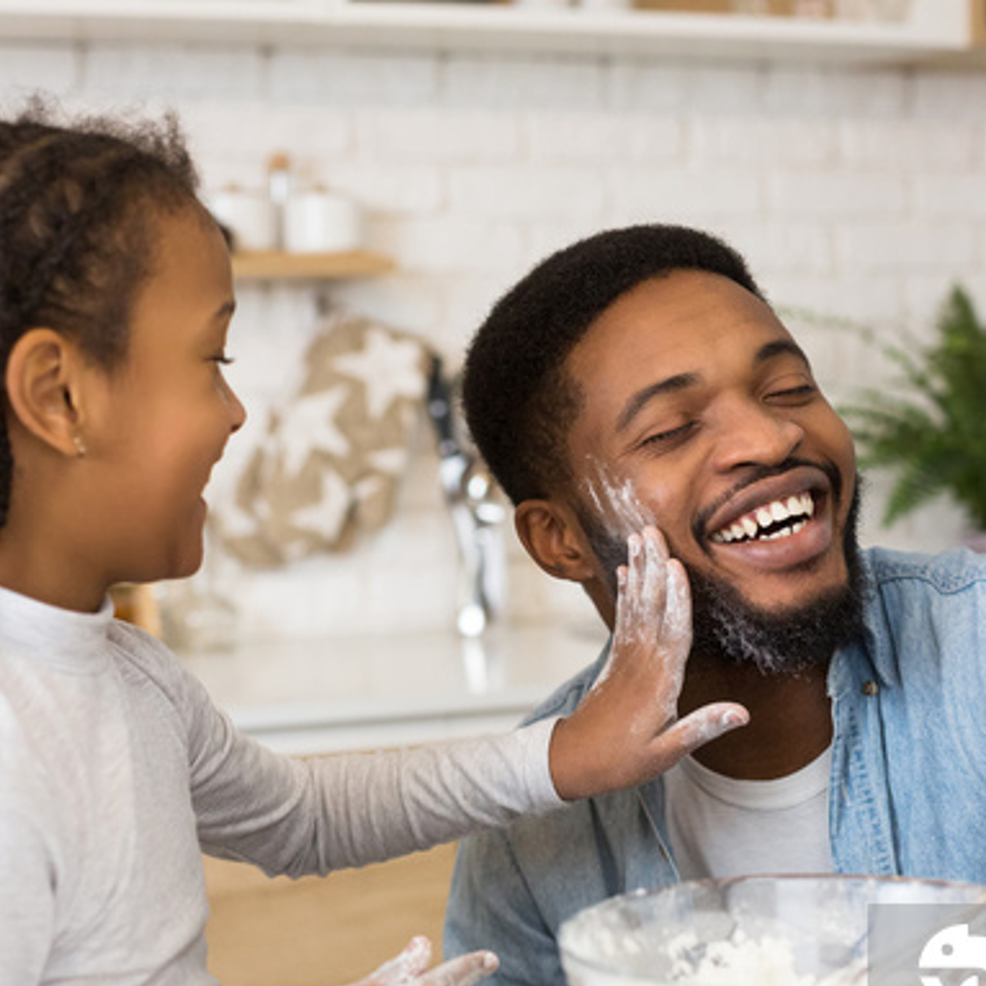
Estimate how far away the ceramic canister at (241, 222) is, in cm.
266.6
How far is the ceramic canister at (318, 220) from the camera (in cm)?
270.1
